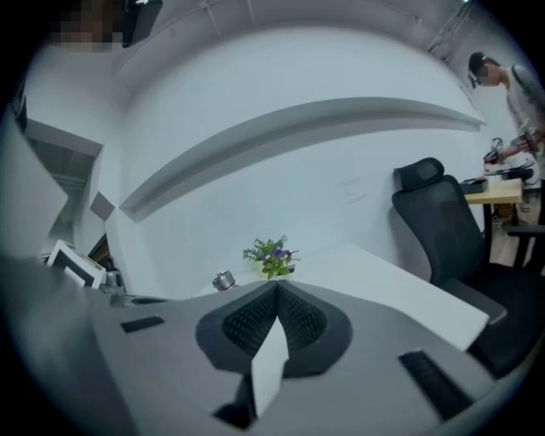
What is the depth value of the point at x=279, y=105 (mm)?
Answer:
508
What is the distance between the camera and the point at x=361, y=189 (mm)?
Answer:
623
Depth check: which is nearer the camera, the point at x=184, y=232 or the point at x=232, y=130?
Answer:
point at x=232, y=130
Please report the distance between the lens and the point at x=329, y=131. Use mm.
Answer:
640
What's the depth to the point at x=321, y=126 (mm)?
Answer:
644
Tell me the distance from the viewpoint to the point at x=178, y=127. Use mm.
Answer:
560
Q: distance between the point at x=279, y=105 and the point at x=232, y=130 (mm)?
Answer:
264
